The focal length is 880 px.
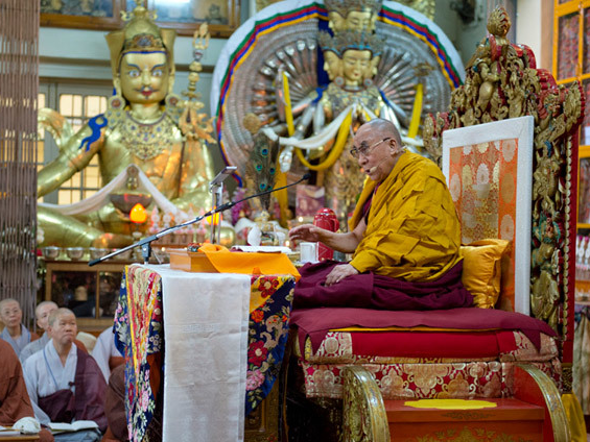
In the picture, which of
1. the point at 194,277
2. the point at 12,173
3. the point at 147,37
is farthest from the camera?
the point at 147,37

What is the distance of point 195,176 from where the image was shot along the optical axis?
9084mm

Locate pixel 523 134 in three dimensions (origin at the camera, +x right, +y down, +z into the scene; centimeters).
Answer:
(100, -38, 386)

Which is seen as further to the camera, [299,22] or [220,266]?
[299,22]

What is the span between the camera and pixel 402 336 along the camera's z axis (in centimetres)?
335

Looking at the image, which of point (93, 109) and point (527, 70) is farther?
point (93, 109)

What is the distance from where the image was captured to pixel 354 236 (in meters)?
4.22

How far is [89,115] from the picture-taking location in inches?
406

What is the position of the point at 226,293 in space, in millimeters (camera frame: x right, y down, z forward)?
(-237, 250, 3035)

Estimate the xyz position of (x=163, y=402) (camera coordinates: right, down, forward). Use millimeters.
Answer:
(-460, 637, 3080)

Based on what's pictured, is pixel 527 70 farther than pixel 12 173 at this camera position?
No

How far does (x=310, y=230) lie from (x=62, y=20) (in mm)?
6857

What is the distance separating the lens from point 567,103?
3.66 metres

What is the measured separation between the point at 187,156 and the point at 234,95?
100 centimetres

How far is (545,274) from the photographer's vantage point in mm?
3749

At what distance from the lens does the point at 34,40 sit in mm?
6345

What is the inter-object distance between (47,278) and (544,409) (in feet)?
16.9

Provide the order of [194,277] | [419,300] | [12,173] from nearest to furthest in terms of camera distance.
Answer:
[194,277] → [419,300] → [12,173]

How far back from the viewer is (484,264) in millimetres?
3833

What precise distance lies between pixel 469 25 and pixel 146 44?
4324mm

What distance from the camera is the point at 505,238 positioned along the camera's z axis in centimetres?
396

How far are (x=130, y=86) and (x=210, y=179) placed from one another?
1269mm

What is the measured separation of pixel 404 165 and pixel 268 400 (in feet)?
4.17
